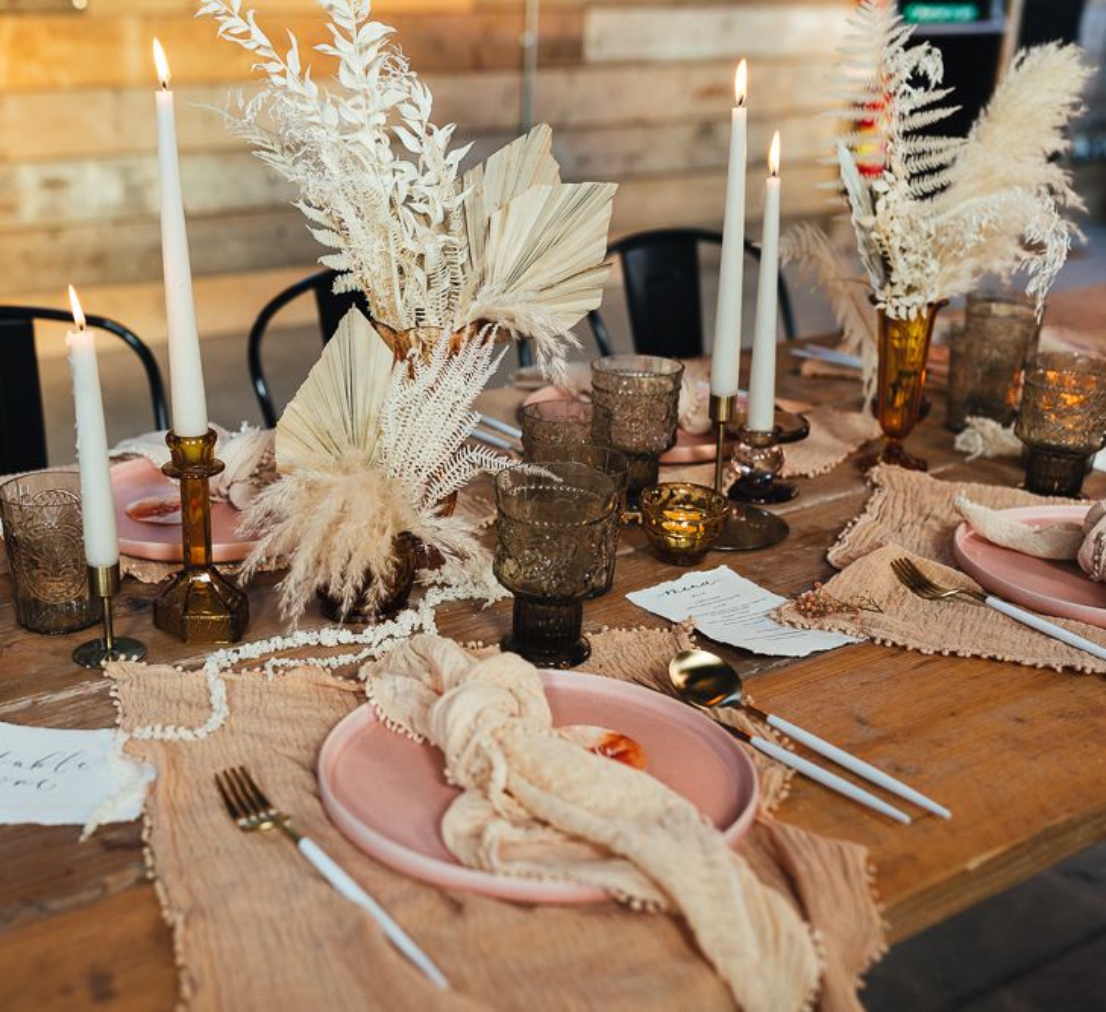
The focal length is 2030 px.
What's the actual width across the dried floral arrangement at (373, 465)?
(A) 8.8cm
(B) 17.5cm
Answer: B
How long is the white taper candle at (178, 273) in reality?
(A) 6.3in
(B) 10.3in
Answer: B
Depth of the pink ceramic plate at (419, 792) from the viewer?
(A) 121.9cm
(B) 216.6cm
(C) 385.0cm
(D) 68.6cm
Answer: A
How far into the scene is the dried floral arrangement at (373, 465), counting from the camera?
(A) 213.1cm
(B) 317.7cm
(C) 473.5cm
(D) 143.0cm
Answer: D
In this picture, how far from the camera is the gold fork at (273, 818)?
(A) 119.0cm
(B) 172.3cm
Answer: A
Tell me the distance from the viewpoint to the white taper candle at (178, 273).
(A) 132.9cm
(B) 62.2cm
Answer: A
